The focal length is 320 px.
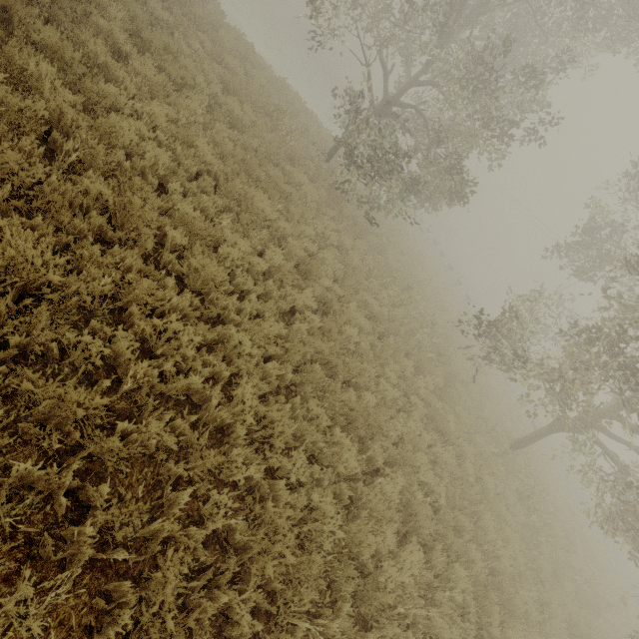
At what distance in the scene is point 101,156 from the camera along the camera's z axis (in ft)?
15.5

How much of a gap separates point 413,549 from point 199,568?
3659 mm

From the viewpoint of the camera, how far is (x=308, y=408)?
5594mm

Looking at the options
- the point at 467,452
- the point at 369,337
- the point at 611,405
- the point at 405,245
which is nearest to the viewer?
the point at 369,337

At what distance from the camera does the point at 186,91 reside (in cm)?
803

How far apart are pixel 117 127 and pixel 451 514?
31.7 ft

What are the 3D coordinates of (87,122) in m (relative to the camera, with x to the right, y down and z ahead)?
(-3.52, -2.99, 4.84)

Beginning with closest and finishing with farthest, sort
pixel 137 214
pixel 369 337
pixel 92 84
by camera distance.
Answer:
1. pixel 137 214
2. pixel 92 84
3. pixel 369 337

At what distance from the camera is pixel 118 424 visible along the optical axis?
10.3 feet

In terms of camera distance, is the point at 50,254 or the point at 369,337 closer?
the point at 50,254

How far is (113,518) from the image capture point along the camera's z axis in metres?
2.74

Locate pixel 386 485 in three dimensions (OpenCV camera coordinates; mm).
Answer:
(1199, 2957, 5684)

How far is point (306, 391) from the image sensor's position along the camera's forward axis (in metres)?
5.71

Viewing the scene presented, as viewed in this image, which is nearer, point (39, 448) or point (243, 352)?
point (39, 448)

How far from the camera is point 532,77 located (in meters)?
10.4

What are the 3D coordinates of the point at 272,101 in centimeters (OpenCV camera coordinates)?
(-212, -975, 1427)

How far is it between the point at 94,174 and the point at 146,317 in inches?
99.6

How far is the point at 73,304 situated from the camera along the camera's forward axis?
10.9ft

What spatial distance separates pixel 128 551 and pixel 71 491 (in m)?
0.75

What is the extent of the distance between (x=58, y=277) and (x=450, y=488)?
346 inches

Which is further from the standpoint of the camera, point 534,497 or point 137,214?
point 534,497

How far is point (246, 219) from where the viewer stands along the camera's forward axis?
22.4 feet
